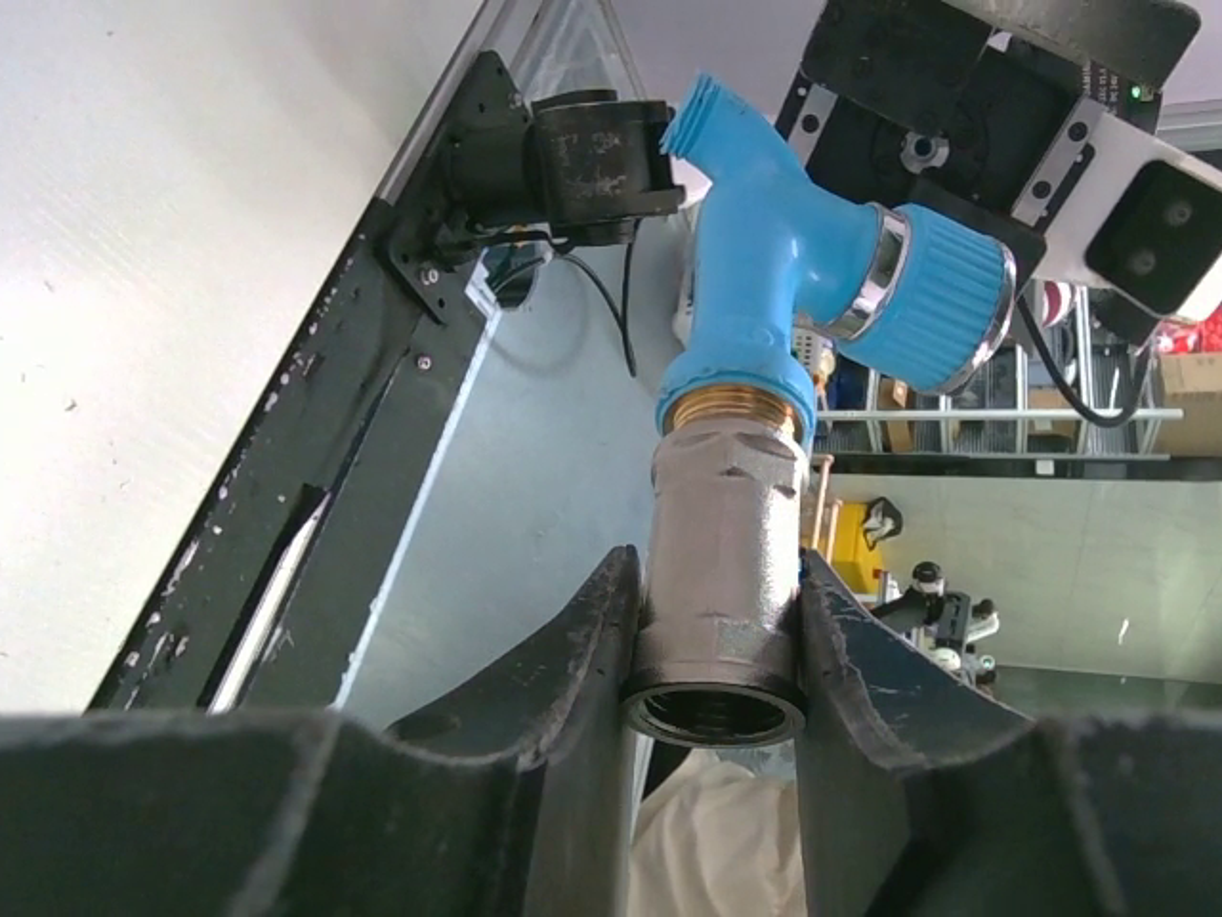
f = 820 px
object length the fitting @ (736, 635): 56 mm
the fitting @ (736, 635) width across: 22 mm
